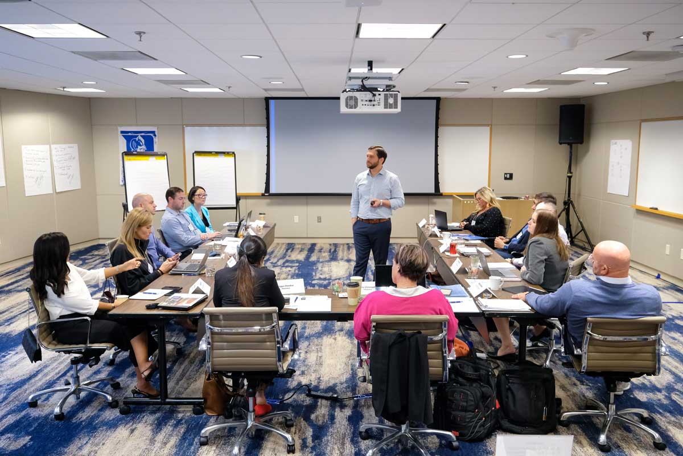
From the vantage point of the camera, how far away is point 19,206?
809cm

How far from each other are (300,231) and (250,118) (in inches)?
89.9

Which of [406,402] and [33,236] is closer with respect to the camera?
[406,402]

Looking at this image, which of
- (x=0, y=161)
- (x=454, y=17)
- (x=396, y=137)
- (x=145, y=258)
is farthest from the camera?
(x=396, y=137)

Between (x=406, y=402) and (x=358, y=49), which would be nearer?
(x=406, y=402)

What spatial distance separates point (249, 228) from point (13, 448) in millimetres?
3794

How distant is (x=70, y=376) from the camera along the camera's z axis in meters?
4.20

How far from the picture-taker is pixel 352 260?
27.4 ft

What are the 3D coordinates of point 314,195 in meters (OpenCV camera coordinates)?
(-0.50, -0.61, 9.87)

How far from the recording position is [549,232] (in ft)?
13.5

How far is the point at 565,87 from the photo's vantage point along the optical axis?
779 centimetres

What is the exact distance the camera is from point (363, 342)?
3090mm

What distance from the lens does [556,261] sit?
13.3 ft

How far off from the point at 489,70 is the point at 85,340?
195 inches

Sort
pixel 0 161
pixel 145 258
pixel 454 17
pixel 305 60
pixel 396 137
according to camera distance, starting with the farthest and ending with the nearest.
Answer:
1. pixel 396 137
2. pixel 0 161
3. pixel 305 60
4. pixel 145 258
5. pixel 454 17

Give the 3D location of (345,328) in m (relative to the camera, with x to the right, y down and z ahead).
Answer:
(0.04, 1.00, 5.29)

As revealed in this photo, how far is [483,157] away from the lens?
9828mm

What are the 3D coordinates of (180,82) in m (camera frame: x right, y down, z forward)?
(-2.22, -2.00, 7.33)

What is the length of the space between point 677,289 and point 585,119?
3.90 metres

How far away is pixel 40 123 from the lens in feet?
28.1

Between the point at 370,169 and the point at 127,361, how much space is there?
3033 mm

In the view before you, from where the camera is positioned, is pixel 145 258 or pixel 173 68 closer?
pixel 145 258

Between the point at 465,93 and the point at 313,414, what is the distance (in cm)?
653
